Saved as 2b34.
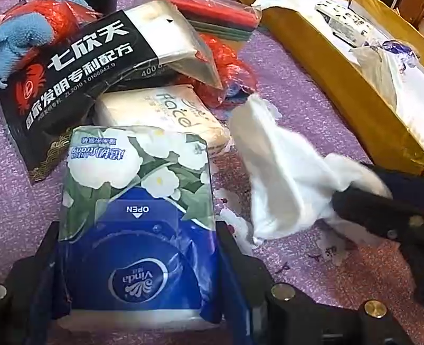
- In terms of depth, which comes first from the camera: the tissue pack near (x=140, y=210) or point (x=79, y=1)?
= tissue pack near (x=140, y=210)
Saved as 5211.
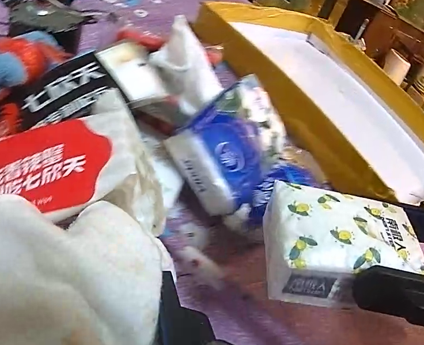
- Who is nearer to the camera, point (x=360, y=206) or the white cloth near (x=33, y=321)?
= white cloth near (x=33, y=321)
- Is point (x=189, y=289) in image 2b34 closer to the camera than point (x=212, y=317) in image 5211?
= yes
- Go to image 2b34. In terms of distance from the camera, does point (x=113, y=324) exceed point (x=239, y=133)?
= no
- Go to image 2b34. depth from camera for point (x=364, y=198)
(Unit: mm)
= 149
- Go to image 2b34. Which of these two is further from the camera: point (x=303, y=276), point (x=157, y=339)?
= point (x=303, y=276)
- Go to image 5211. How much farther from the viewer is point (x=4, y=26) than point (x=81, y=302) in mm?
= 196
